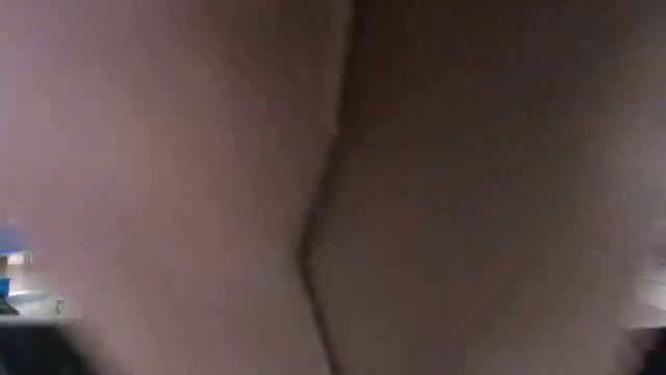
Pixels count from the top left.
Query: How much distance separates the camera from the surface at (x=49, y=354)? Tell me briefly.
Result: Around 3.5 cm.
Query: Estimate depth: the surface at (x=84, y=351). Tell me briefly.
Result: Approximately 3.6 cm.
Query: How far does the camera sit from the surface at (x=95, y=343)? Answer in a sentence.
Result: Its depth is about 3.7 cm.
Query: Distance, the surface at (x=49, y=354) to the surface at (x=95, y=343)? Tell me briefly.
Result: Approximately 0.4 cm.
